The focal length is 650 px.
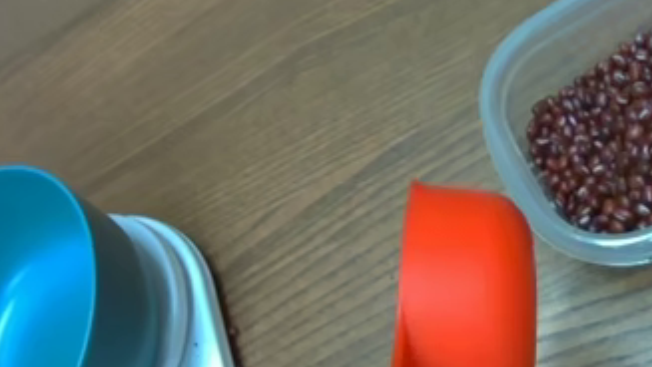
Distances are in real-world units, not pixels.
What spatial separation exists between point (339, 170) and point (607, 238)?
18.7 centimetres

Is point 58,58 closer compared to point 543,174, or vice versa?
point 543,174

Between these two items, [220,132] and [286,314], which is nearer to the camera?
[286,314]

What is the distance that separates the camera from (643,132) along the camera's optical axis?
259 millimetres

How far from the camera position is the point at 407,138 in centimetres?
36.9

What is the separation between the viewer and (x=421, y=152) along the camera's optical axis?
0.361 meters

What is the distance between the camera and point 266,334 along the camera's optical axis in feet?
1.201

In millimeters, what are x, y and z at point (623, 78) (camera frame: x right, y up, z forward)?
(133, 47, 278)

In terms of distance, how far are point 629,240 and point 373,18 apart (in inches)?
9.58

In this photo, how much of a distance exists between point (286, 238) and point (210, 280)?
49 millimetres

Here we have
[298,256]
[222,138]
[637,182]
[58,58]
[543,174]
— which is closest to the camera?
[637,182]

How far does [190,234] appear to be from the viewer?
0.421m

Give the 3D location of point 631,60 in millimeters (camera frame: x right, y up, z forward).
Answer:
(137, 55, 279)

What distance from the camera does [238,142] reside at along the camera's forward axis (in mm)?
430

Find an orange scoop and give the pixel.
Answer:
(461,312)

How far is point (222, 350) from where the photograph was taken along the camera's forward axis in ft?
1.161

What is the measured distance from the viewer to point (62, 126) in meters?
0.522

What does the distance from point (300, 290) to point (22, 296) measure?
16.8 cm
